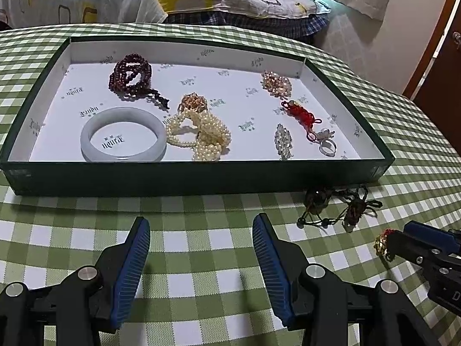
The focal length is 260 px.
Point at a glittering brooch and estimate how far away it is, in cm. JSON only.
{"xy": [277, 84], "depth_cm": 31.9}
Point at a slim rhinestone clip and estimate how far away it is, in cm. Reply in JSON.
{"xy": [283, 140], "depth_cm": 23.8}
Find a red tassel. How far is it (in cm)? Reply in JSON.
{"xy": [300, 116], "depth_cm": 27.6}
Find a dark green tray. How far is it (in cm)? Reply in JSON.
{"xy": [199, 176], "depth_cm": 16.6}
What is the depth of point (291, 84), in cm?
34.0
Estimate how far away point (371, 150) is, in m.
0.240
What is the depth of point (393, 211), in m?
0.209
